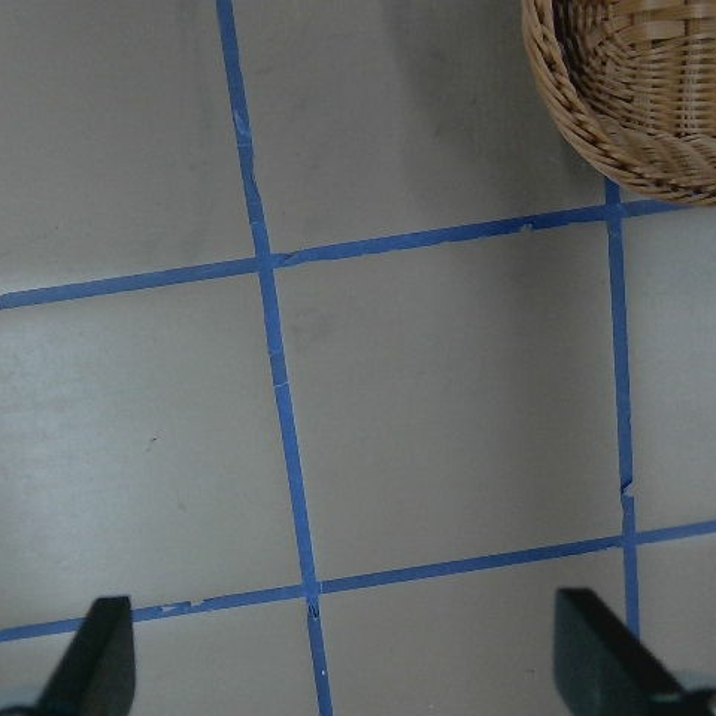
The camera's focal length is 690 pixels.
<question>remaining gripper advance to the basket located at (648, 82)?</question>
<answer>The forward offset of the basket located at (648, 82) from the gripper's fingertips along the approach axis is 11.8 inches.</answer>
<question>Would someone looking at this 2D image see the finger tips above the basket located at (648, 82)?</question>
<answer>No.</answer>
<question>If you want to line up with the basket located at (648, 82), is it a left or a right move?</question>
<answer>For alignment with the basket located at (648, 82), the direction of travel is right.</answer>
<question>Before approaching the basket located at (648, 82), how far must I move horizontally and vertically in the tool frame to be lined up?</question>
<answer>To line the gripper up with the basket located at (648, 82) in its own frame, it should move 8.4 inches to the right and 7.8 inches up.</answer>
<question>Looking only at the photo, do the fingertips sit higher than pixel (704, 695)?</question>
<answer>Yes.</answer>
